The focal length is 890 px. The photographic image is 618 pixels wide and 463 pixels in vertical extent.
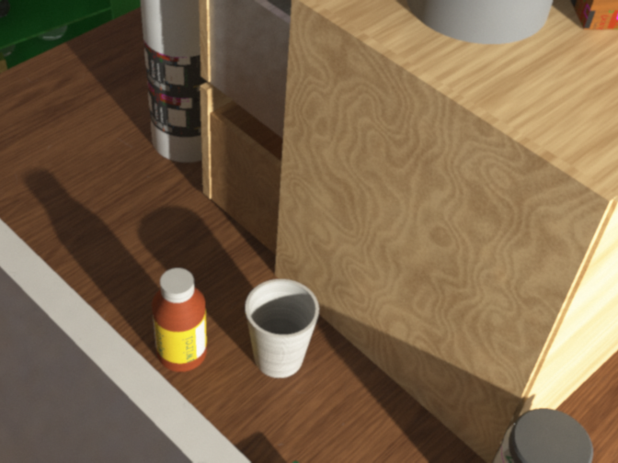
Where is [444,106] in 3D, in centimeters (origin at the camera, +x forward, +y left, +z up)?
(63.6, -9.6, 8.9)

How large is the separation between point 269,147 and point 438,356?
13.65 inches

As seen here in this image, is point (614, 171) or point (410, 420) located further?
point (410, 420)

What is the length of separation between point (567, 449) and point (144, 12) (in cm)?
59.6

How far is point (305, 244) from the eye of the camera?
877 millimetres

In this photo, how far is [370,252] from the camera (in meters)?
0.798

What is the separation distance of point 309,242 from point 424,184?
201mm

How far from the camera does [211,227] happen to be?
0.999 m

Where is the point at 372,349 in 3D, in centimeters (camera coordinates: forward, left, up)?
(87.9, -6.3, -11.6)

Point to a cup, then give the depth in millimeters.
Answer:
(281,317), 879 millimeters

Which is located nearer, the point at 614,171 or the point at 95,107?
the point at 614,171

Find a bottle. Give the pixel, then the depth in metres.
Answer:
(179, 321), 0.810 metres

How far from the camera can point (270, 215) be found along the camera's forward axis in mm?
931

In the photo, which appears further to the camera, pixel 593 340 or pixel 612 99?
pixel 593 340

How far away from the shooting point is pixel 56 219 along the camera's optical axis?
99.1 cm

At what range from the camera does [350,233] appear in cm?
80.7

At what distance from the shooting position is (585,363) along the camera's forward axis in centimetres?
83.6

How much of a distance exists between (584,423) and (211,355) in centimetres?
36.5

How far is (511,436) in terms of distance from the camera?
70.7cm
